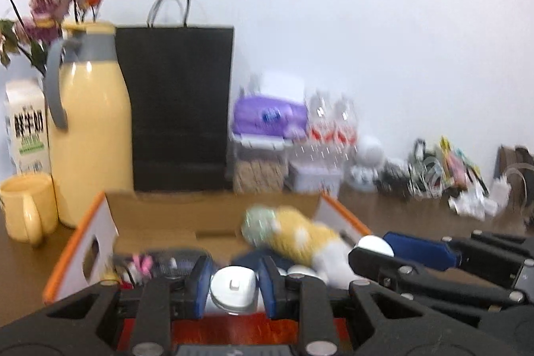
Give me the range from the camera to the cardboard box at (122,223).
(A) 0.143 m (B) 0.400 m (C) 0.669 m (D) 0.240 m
(B) 0.400 m
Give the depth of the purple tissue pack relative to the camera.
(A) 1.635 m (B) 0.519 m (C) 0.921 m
(B) 0.519 m
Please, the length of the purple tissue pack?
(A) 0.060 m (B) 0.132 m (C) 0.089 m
(B) 0.132 m
